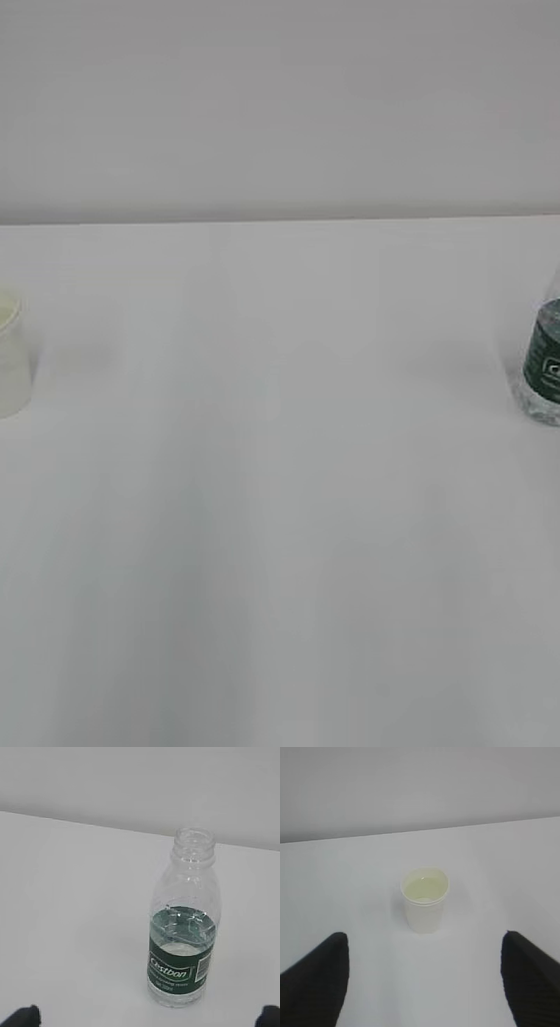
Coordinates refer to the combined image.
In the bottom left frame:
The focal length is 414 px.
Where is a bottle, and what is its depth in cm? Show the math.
Pixel: (183, 921)
Opposite edges: (150, 910), (218, 925)
Size in pixels = sqrt((218 - 150)^2 + (925 - 910)^2) = 70 px
Real size ≈ 5.6 cm
Distance = focal length * real size / size in pixels = 414 * 5.6 / 70 = 33.1 cm
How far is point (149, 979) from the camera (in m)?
0.391
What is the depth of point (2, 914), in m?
0.486
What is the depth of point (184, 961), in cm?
34.6
